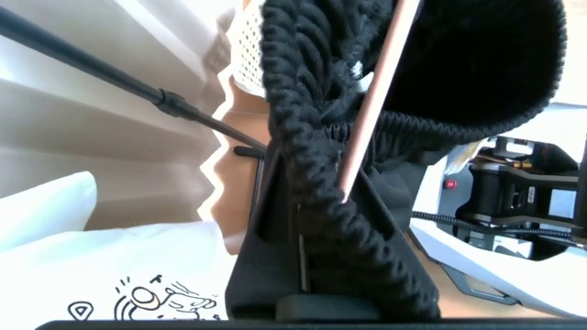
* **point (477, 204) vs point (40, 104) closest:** point (40, 104)
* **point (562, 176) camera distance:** 0.75 metres
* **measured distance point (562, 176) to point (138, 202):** 1.09 metres
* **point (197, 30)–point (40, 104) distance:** 0.64 metres
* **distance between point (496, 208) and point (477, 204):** 0.05 metres
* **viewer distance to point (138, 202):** 0.74 metres
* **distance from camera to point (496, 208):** 0.84 metres
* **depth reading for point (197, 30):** 1.01 metres
